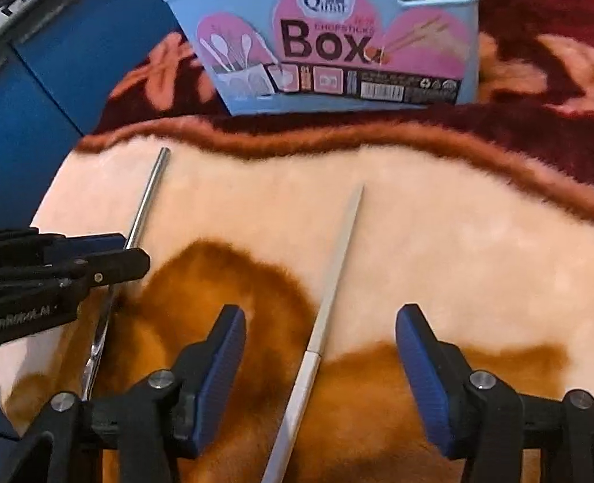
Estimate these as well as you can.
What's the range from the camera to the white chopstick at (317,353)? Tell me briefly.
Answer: 13.9 centimeters, roughly.
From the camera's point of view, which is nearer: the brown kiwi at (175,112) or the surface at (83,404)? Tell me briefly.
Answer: This photo doesn't show any brown kiwi.
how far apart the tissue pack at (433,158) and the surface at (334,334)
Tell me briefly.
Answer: I can't spot any tissue pack.
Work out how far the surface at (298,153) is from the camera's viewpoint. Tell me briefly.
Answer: About 20.7 centimeters.
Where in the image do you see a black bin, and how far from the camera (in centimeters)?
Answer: I can't answer that: there isn't a black bin in the photo.
